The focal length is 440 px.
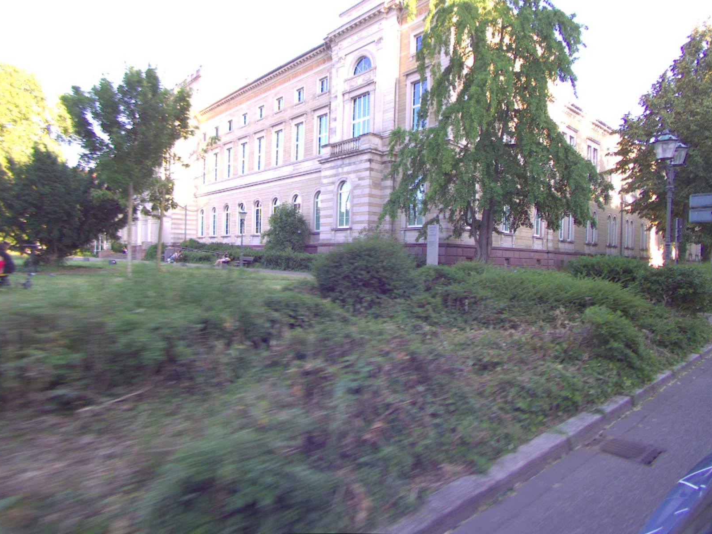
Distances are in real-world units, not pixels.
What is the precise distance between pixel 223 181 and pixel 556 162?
3962cm

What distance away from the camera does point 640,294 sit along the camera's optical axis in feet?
25.5

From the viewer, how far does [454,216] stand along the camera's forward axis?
2342 centimetres

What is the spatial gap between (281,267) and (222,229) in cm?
2153

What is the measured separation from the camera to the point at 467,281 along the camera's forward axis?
32.4ft

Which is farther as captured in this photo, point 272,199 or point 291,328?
point 272,199

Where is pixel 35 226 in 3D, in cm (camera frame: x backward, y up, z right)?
(-2014, 181, -1508)

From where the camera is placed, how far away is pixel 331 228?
32748 mm

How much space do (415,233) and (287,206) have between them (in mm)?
12271

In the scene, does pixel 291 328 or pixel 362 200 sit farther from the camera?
pixel 362 200

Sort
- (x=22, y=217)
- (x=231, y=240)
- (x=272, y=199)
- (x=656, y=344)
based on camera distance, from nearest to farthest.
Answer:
(x=656, y=344) < (x=22, y=217) < (x=272, y=199) < (x=231, y=240)

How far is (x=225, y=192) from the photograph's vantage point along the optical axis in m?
48.8

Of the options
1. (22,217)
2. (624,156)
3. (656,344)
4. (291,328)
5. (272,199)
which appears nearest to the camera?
(291,328)

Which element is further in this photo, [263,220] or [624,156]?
[263,220]

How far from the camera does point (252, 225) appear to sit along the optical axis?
147ft

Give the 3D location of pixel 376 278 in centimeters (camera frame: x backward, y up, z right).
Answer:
(-814, -21, 38)

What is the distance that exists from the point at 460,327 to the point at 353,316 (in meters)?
1.85

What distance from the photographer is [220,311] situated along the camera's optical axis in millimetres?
4510

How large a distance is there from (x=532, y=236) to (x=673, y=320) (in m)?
29.2

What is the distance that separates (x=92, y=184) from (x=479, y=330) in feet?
70.2

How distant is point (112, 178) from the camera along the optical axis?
13.7m

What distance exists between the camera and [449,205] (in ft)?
78.6

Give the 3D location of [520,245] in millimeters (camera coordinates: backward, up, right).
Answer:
(-34140, 1566, 12496)
